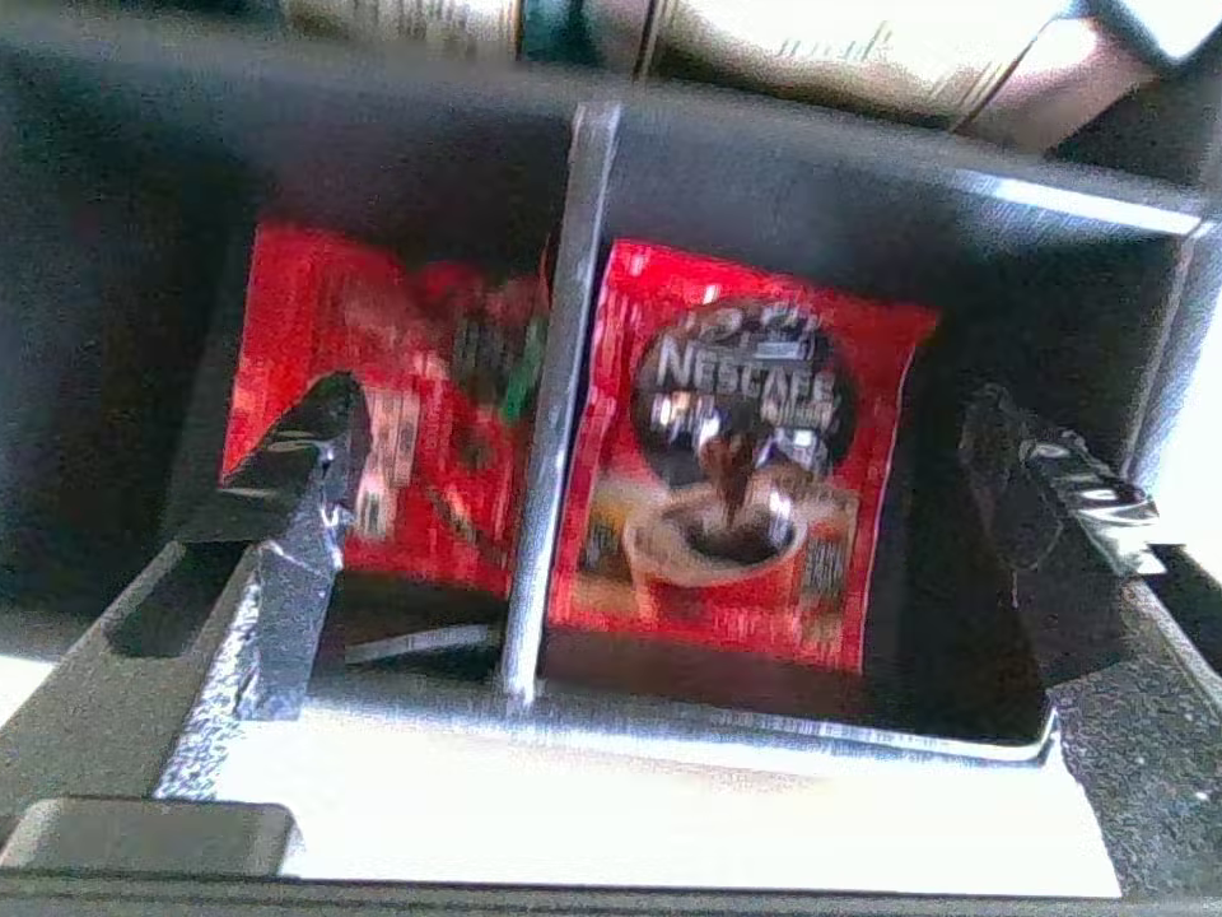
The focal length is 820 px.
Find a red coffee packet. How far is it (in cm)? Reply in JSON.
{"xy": [727, 475], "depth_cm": 15.6}
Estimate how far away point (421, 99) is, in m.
0.099
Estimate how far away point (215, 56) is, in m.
0.097
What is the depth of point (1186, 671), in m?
0.073
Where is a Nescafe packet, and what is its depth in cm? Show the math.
Position in the image: (433, 333)
Opposite edges: (359, 570), (403, 265)
Size in the image = √((403 − 359)² + (570 − 265)²) = 308 px
Physical size ≈ 6.0 cm
Distance = focal length × physical size ÷ size in the image = 820 × 6.0 ÷ 308 = 16.0 cm
